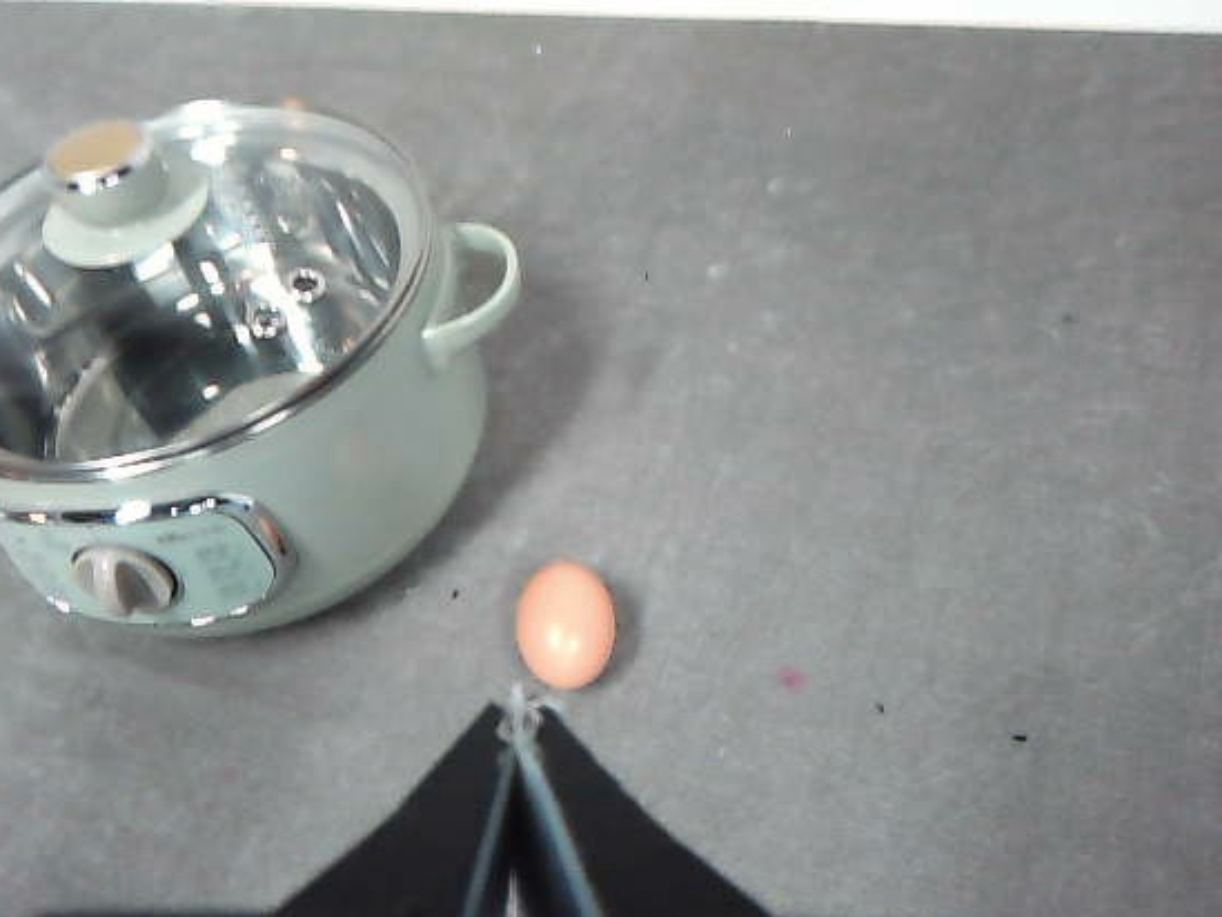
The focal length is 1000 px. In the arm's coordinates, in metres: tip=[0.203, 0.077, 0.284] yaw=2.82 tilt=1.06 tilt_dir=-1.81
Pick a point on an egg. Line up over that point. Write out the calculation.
Egg: pixel (568, 626)
Where the gripper would land: below the image
Error right in the image ≈ -0.011 m
Error up in the image ≈ 0.167 m
Image right, in the arm's axes = (cos(yaw), sin(yaw)) = (cos(2.82), sin(2.82)) = (-0.949, 0.316)
Image up, in the arm's axes = (-sin(yaw), cos(yaw)) = (-0.316, -0.949)
Move = error right * image right + error up * image up = -0.011 * (-0.949, 0.316) + 0.167 * (-0.316, -0.949) = (-0.042, -0.162) m
New position = tip + move = (0.203, 0.077) + (-0.042, -0.162) = (0.161, -0.085) m
Length of the move = sqrt((-0.042)^2 + (-0.162)^2) = 0.167 m
Lined up before the move (within 0.02 m)? 0.167 >= 0.02, so no
